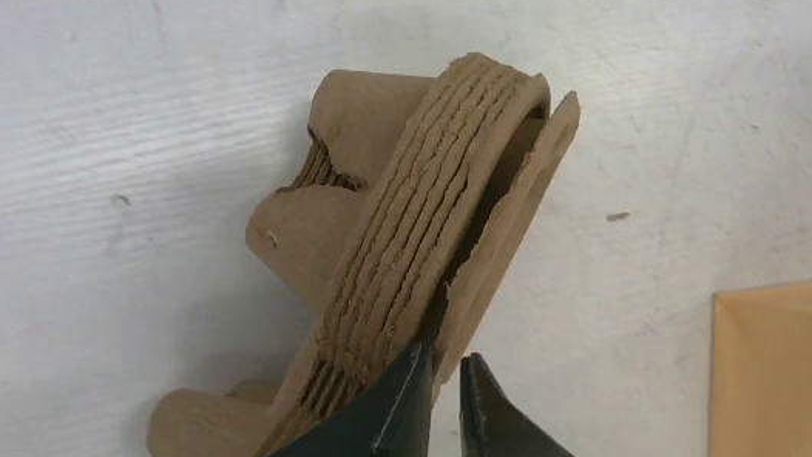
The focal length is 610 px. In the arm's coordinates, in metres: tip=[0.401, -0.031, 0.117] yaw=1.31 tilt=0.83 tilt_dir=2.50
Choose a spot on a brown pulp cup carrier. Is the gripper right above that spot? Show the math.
Brown pulp cup carrier: pixel (397, 229)
Where the gripper would land: (441, 362)
Error right in the picture ≈ -0.008 m
Error up in the picture ≈ 0.033 m
Picture right, in the arm's axes = (cos(yaw), sin(yaw)) = (cos(1.31), sin(1.31)) = (0.258, 0.966)
Picture up, in the arm's axes = (-sin(yaw), cos(yaw)) = (-0.966, 0.258)
Move = error right × picture right + error up × picture up = -0.008 × (0.258, 0.966) + 0.033 × (-0.966, 0.258) = (-0.034, 0.001) m
New position = tip + move = (0.401, -0.031) + (-0.034, 0.001) = (0.367, -0.030) m
Length of the move = √((-0.034)² + 0.001²) = 0.034 m
Lined up (within 0.02 m)? 0.034 ≥ 0.02, so no
